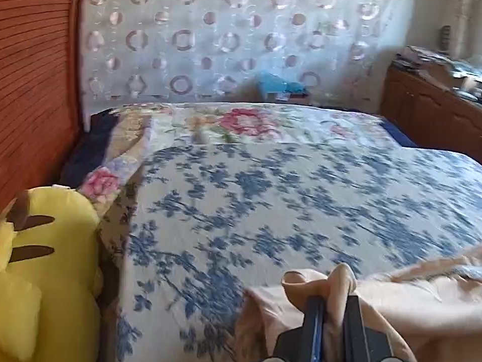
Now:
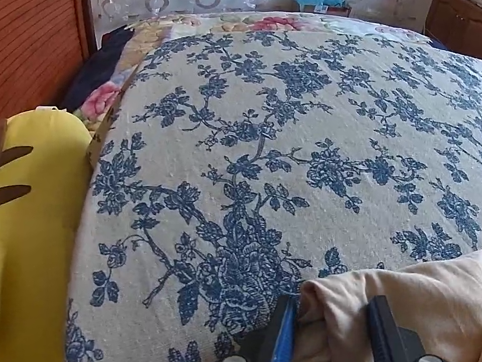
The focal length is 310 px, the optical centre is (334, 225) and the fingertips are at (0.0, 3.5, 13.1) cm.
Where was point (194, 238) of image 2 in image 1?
[193, 280]
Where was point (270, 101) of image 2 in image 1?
[232, 202]
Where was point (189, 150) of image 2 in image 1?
[186, 232]
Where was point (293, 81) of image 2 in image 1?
[247, 186]
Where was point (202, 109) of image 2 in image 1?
[191, 207]
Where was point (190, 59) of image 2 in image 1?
[179, 168]
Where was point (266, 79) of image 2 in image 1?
[230, 185]
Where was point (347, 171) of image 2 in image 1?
[276, 244]
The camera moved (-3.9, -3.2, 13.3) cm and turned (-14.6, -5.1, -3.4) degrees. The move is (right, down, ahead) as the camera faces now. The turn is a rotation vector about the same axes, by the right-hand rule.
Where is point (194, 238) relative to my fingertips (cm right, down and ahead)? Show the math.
In image 1: (193, 280)
Lens distortion: too large to triangulate
Depth: about 14.0 cm
Right of the camera: about -6.8 cm
Down from the camera: about 0.6 cm
From the fingertips = (right, down, depth) - fingertips = (-6.8, 0.6, 14.0) - (0.0, 3.5, 13.1) = (-6.8, -2.9, 0.9) cm
If I closed now, would that point be between the fingertips? no
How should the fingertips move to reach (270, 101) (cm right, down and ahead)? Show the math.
In image 1: (232, 202)
Lens distortion: too large to triangulate
Depth: about 21.9 cm
Right of the camera: about -4.9 cm
Down from the camera: about -9.5 cm
From the fingertips = (right, down, depth) - fingertips = (-4.9, -9.5, 21.9) - (0.0, 3.5, 13.1) = (-4.9, -13.0, 8.8) cm
If I closed now, would that point be between the fingertips? no
